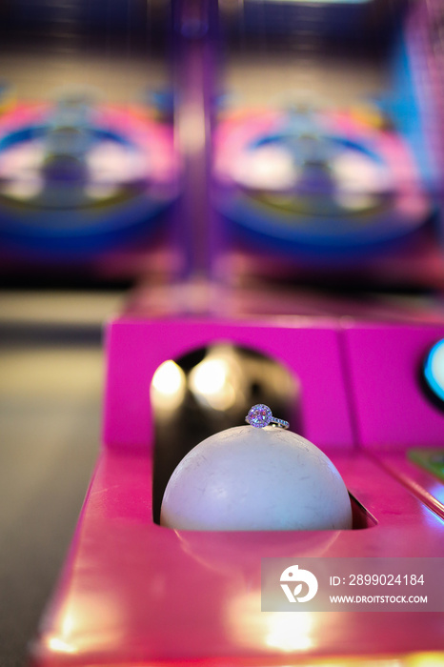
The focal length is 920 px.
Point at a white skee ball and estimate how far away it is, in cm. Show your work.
Pixel: (255, 485)
Edges: (168, 483), (345, 487)
Size in the image = √((345 - 168)² + (487 - 483)²) = 177 px
Actual size ≈ 7.2 cm
Depth = focal length × actual size / size in the image = 920 × 7.2 / 177 = 37.4 cm
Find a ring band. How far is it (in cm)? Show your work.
Pixel: (264, 417)
Edges: (248, 414), (289, 425)
Size in the image = √((289 - 248)² + (425 - 414)²) = 42 px
Actual size ≈ 1.8 cm
Depth = focal length × actual size / size in the image = 920 × 1.8 / 42 = 39.4 cm
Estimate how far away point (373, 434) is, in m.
0.514
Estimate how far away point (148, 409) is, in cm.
51.7
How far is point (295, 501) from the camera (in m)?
0.373
